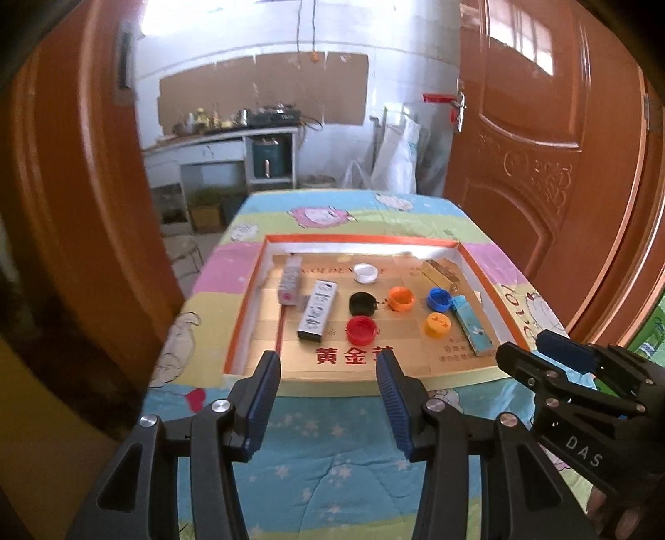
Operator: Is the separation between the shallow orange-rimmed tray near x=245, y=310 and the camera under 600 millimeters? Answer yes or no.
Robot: Yes
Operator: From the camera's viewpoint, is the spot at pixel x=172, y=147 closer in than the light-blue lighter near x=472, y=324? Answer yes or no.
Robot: No
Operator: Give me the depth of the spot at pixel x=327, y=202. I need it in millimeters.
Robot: Its depth is about 542 millimeters.
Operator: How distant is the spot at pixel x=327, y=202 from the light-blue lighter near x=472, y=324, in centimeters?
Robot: Approximately 40.5 centimeters.
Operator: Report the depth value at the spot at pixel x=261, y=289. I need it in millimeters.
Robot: About 303 millimeters.
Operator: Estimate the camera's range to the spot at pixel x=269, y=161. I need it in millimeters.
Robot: Looks like 1554 millimeters.
